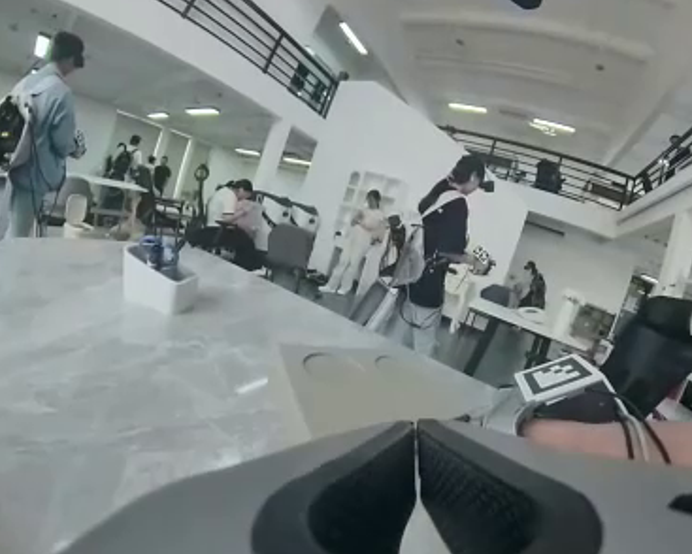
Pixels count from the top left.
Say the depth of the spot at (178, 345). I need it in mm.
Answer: 401 mm.
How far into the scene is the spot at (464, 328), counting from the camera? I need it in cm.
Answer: 384.7 cm.
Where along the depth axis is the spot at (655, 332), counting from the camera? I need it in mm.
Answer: 759 mm.
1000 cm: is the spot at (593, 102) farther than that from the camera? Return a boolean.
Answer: False
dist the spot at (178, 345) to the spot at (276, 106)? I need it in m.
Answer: 4.725 m.
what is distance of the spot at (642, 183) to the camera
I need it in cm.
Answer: 316.7 cm.
